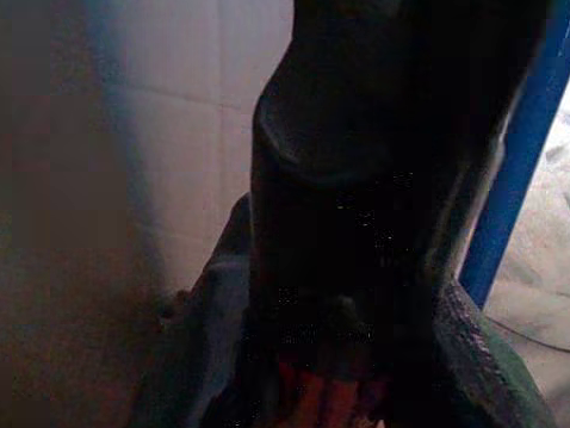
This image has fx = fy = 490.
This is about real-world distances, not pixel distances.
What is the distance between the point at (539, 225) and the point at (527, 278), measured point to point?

about 16.0 cm

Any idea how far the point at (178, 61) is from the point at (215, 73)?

about 3.8 cm

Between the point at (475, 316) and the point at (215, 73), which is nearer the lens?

the point at (475, 316)

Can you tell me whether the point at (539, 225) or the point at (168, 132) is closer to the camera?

the point at (168, 132)

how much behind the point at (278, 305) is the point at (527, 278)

about 89.0 cm

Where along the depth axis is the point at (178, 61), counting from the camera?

about 47.6 cm

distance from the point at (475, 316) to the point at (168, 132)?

about 51.0 cm

